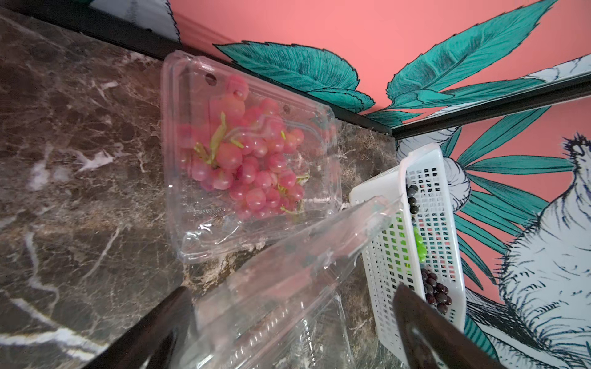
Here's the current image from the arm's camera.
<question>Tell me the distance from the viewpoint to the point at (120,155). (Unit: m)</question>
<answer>0.159 m</answer>
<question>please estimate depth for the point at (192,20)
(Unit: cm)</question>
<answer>20.1 cm</answer>
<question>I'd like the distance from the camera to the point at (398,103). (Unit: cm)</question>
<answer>44.1 cm</answer>
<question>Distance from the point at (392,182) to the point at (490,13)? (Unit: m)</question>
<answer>0.206 m</answer>
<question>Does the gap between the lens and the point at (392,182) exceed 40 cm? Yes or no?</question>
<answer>no</answer>
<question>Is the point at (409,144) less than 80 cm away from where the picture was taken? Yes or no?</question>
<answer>yes</answer>
